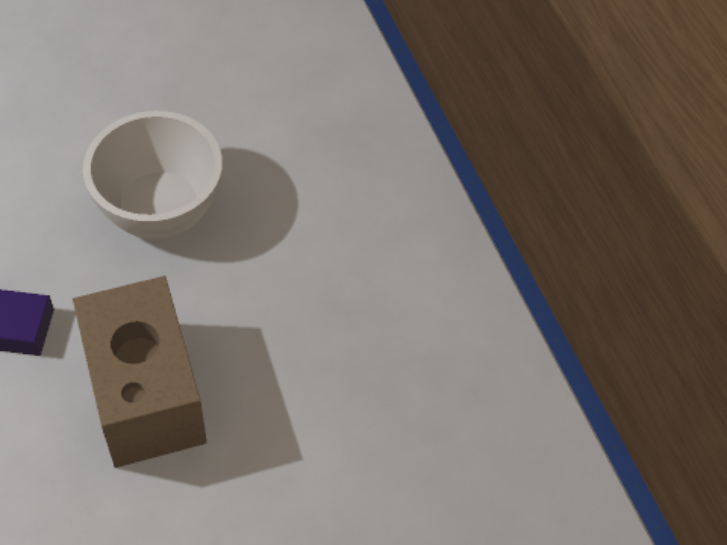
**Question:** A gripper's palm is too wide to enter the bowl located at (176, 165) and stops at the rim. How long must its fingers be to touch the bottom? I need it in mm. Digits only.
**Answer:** 39

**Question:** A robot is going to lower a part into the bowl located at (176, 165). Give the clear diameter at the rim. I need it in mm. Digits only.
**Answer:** 75

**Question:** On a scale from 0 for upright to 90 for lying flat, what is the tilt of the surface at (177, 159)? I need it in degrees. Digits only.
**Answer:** 25

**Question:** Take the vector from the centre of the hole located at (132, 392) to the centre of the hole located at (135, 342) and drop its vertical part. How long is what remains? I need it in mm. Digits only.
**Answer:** 30

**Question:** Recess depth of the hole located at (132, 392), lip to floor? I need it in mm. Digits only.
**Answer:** 6

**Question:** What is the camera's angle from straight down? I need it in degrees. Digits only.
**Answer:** 33

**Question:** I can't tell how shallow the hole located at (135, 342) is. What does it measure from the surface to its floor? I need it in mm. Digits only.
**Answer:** 19

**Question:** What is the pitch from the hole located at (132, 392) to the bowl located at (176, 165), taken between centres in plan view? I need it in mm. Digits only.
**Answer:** 159

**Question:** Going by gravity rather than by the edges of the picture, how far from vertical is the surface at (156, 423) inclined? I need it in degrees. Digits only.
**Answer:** 0

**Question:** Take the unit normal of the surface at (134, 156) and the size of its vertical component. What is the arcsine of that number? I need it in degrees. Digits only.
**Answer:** 23

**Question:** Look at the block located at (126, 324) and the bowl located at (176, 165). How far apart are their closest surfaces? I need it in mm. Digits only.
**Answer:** 44

